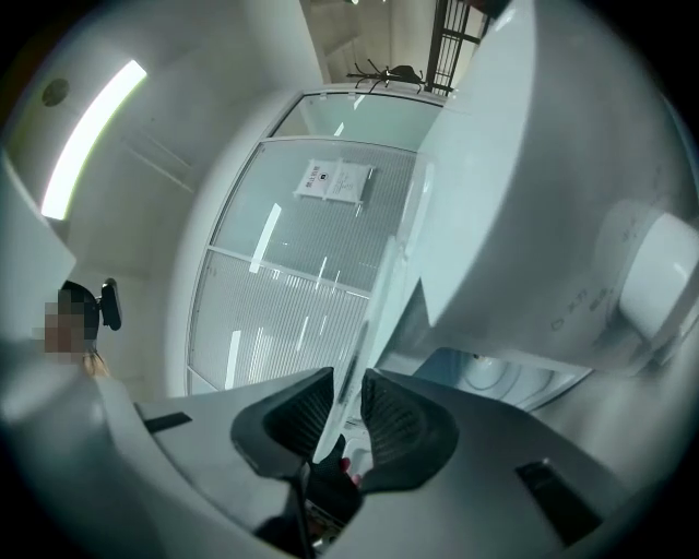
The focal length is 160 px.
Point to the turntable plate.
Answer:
[498, 378]

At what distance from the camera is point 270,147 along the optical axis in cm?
109.6

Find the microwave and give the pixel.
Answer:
(546,164)

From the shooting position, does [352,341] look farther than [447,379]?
Yes

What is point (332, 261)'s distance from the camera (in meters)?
0.945

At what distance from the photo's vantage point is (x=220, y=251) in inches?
41.93

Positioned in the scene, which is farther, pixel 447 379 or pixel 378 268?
pixel 378 268

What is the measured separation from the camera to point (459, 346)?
82mm

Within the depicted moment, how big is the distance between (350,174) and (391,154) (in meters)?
0.334

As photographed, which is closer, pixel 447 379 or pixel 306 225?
pixel 447 379

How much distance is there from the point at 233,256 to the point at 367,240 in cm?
95.2

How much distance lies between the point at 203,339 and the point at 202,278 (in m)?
0.482

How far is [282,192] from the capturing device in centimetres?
103.3

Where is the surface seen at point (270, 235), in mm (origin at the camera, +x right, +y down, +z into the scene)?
(-528, -346, 1016)

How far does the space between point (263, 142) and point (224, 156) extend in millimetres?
503

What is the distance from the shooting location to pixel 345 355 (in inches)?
34.75

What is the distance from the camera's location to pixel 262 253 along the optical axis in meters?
1.014

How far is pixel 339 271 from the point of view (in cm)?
93.5

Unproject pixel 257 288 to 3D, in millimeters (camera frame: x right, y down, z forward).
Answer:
(-597, 11, 992)
